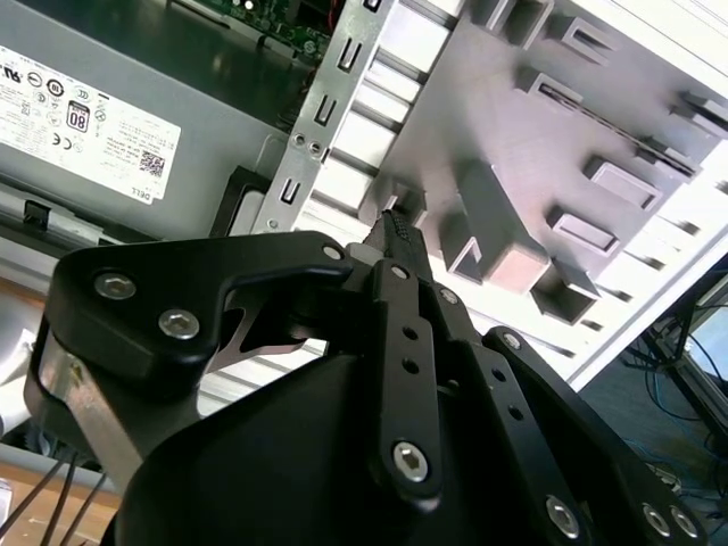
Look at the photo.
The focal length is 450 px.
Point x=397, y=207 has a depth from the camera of 36 centimeters.
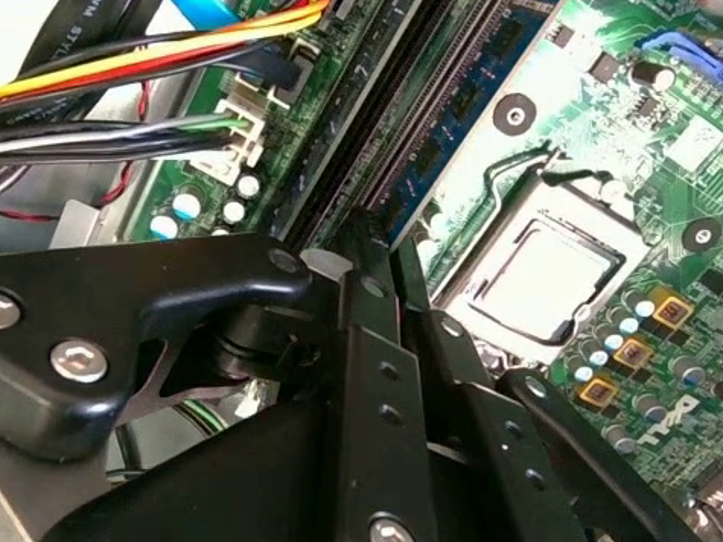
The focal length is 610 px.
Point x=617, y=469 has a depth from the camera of 11 centimeters.
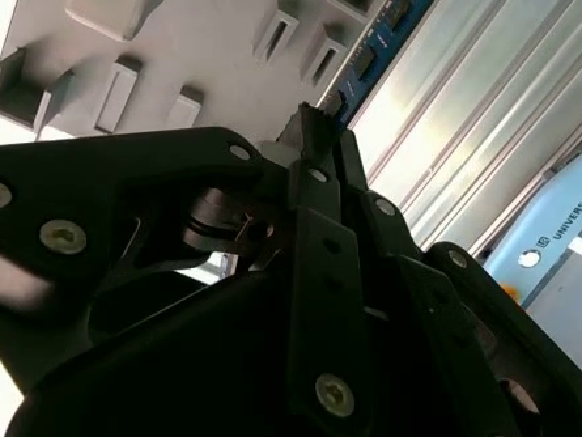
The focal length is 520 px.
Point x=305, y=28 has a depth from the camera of 34 centimeters.
